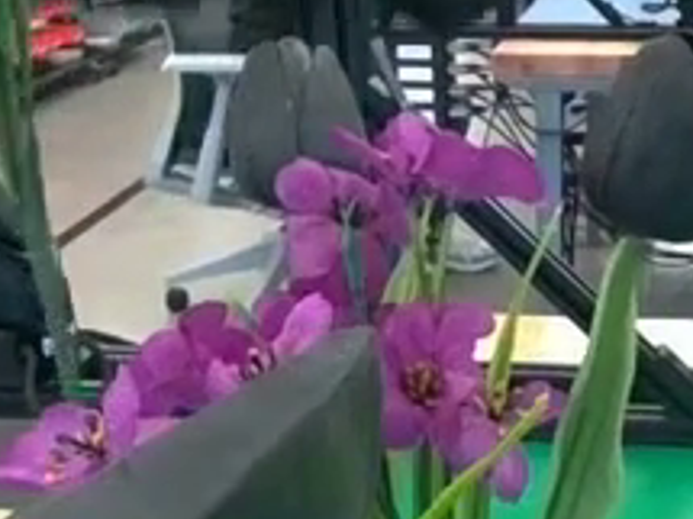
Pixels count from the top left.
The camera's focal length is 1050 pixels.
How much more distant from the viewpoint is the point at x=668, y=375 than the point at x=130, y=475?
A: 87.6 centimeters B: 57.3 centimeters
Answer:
B
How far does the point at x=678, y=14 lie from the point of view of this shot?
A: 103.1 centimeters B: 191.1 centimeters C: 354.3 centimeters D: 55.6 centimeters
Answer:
B
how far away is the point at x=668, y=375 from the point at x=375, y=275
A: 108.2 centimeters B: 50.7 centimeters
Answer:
B
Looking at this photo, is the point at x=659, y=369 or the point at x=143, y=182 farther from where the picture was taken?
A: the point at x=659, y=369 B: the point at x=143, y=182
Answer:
B
